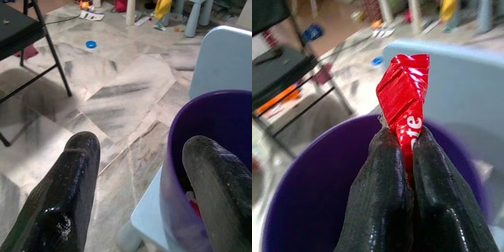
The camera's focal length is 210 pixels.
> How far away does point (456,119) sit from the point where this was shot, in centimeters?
37.5cm
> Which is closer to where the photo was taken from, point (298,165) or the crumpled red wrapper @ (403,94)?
the crumpled red wrapper @ (403,94)
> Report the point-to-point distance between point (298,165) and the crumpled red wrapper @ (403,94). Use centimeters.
28.7cm
